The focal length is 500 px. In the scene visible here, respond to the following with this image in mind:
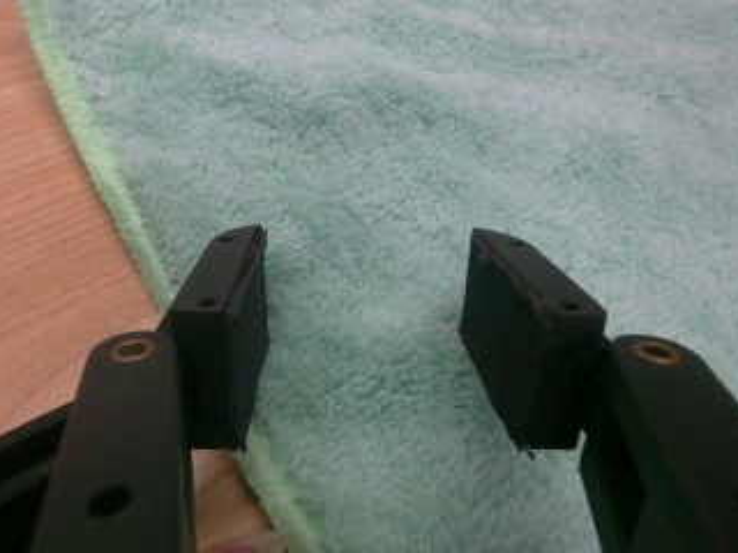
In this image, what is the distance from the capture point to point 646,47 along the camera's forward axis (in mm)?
164

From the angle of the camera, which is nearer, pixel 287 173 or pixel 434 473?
pixel 434 473

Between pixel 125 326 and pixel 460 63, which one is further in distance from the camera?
pixel 460 63

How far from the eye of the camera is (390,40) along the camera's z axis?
0.147 metres

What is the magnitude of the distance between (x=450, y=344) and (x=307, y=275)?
3.2 cm

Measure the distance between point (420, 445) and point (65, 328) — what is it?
7.7cm

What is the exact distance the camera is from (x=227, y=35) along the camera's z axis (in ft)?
0.453

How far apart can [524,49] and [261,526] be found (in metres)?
0.146

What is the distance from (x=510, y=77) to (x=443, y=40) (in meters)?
0.023

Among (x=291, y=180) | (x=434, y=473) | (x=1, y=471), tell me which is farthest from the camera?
(x=291, y=180)

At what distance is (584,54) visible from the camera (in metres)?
0.157

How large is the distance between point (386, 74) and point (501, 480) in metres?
0.102

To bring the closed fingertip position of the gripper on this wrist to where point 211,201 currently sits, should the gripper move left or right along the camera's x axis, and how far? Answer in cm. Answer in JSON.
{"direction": "left", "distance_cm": 3.7}

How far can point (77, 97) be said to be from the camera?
124 mm

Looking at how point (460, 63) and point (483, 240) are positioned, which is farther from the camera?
point (460, 63)

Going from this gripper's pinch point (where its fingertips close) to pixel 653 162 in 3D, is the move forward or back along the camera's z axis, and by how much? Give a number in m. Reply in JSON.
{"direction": "forward", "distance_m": 0.024}

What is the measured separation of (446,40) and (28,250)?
127mm

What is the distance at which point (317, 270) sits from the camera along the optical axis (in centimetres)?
10.3

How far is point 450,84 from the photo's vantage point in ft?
0.454

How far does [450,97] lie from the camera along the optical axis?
135 mm

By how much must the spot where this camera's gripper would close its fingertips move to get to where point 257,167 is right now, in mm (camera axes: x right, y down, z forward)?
(-28, -27, 2)

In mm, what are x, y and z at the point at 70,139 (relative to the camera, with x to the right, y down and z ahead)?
(-76, -35, 122)

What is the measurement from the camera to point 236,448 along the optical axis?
75mm

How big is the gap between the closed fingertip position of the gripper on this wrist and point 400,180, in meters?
0.025

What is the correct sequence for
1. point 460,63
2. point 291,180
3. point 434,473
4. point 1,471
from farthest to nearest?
point 460,63 > point 291,180 > point 434,473 > point 1,471

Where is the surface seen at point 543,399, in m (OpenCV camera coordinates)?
(0.025, 0.018, 0.073)

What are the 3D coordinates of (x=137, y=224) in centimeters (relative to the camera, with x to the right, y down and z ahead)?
(-5.1, -1.1, 10.6)
